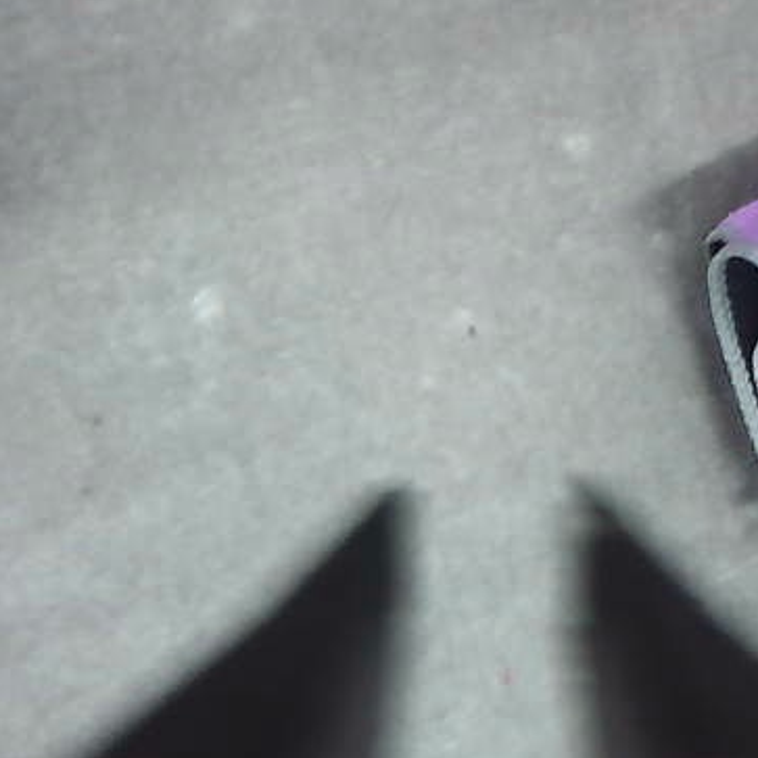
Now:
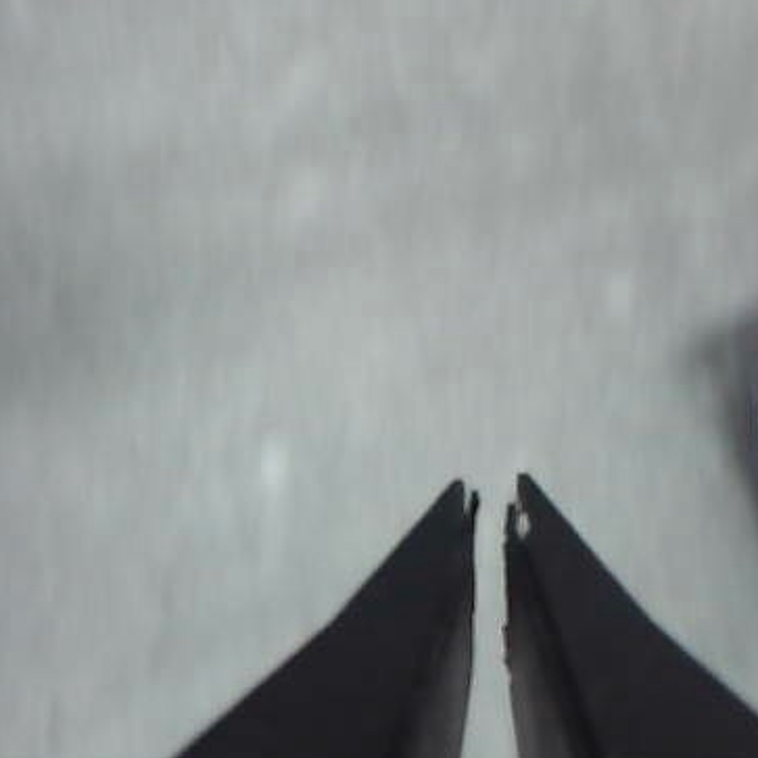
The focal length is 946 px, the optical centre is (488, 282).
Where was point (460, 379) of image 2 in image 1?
[405, 223]
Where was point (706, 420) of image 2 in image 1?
[655, 275]
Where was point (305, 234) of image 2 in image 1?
[241, 61]
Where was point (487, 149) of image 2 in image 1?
out of view
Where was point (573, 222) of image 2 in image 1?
[531, 61]
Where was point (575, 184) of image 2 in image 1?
[536, 20]
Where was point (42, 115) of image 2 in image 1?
out of view
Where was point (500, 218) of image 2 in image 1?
[453, 53]
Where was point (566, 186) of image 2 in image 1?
[527, 22]
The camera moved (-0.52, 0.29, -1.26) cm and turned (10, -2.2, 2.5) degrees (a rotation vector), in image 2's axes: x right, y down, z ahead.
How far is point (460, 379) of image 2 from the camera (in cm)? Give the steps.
Match in image 1: (405, 223)
Lens distortion: small
Without the rotation = (405, 223) rotated by (-10, 2.2, -2.5) degrees = (442, 391)
Shift in x = 442 - 460 = -18 px
Pixels from centre = 442 - 488 = -46 px
Depth = (focal length * move right - pixels from centre * move ahead) / shift = (946 * (-0.52) - (-46) * (-1.26)) / (-18) = (-491.92 - 57.96) / (-18) = -549.88 / (-18) = 30.5 cm
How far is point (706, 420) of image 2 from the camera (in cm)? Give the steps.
Match in image 1: (655, 275)
Lens distortion: small
Without the rotation = (655, 275) rotated by (-10, 2.2, -2.5) degrees = (699, 434)
Shift in y = 434 - 420 = 14 px
Pixels from centre = 434 - 282 = 152 px
Depth = (focal length * move down - pixels from centre * move ahead) / shift = (946 * 0.29 - 152 * (-1.26)) / 14 = (274.34 - (-191.52)) / 14 = 465.86 / 14 = 33.3 cm
